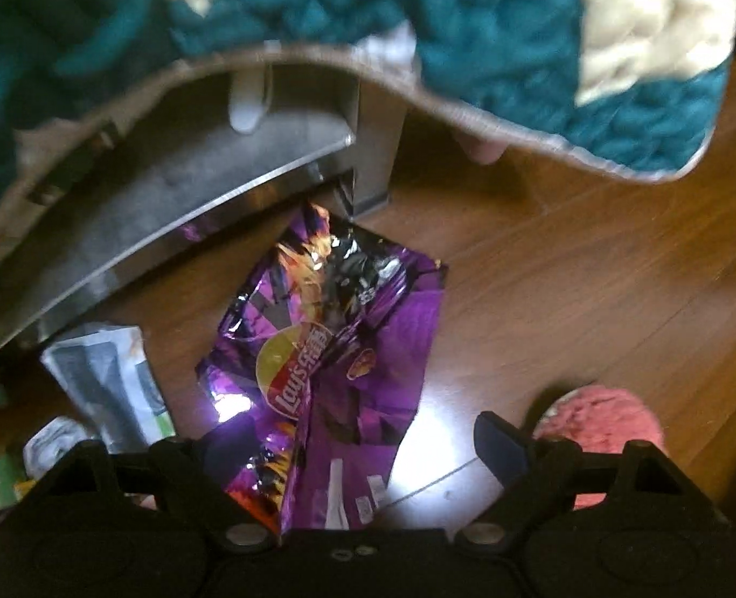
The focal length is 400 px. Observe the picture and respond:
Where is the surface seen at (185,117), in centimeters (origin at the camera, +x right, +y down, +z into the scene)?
(-10.3, -10.5, 19.5)

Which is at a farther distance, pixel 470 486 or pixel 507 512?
pixel 470 486

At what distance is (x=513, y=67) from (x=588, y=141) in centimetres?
5.4

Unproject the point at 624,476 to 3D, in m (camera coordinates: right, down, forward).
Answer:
(0.056, 0.038, 0.067)

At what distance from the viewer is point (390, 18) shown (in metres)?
0.113

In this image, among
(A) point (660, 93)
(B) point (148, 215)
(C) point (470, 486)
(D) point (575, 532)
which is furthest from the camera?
(C) point (470, 486)

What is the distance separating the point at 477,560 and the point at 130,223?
0.232m

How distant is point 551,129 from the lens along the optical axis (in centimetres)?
14.9

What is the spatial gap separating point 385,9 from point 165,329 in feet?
0.893

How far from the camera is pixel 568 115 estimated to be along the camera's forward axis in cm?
14.1

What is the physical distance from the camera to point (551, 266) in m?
0.329

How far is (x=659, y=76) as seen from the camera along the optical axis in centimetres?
10.8

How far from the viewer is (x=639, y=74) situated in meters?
0.110

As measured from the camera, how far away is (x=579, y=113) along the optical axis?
13.8 cm

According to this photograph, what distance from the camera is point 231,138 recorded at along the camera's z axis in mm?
206

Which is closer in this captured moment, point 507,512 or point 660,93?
point 507,512

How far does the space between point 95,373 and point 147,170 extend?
142 mm

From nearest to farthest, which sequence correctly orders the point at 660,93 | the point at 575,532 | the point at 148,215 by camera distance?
the point at 575,532
the point at 660,93
the point at 148,215

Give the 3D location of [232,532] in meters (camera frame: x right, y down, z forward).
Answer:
(-0.022, 0.037, 0.054)

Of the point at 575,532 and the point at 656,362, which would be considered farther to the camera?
the point at 656,362

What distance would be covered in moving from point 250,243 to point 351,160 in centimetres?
11.8

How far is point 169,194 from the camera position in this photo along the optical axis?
20.4 centimetres

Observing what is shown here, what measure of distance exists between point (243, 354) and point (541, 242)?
266 mm
